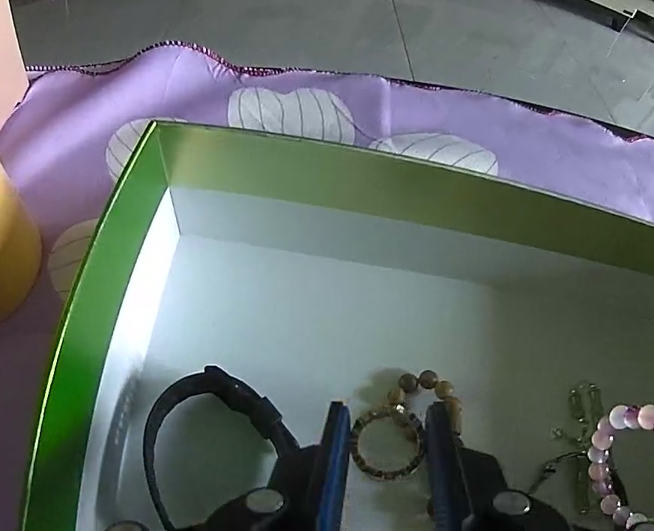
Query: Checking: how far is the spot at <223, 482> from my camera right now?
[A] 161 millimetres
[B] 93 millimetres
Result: A
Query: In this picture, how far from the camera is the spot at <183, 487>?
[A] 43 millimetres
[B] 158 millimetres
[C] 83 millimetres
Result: B
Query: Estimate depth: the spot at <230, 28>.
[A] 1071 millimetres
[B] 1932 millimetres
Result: A
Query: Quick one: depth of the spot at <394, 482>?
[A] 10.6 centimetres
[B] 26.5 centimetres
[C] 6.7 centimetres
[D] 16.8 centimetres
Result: D
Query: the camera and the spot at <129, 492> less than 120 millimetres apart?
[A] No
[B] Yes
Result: A
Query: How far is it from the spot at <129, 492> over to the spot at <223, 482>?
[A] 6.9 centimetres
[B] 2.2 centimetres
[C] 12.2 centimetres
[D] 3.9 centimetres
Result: D
